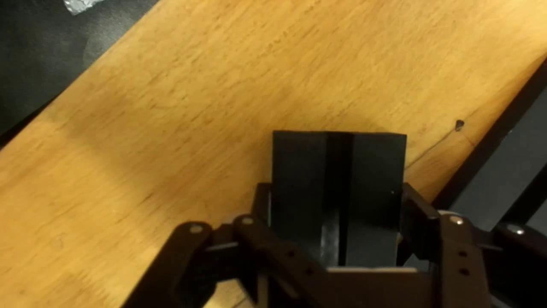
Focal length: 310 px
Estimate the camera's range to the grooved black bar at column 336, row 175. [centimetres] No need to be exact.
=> Roughly 16 centimetres from the viewpoint.
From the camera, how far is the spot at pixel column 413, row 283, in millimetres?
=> It's 91 millimetres away.
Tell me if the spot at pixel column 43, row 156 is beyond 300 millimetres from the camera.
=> No.
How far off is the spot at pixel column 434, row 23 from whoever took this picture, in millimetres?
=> About 156 millimetres.
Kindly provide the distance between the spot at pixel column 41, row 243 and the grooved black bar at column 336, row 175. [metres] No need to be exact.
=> roughly 0.16 metres
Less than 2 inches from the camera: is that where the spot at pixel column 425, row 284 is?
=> No.
